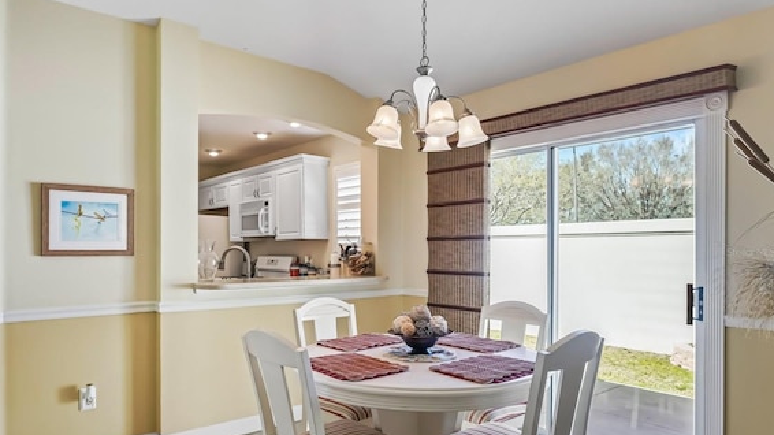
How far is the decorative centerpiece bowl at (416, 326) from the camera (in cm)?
237.9
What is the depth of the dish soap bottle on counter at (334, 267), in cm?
484.0
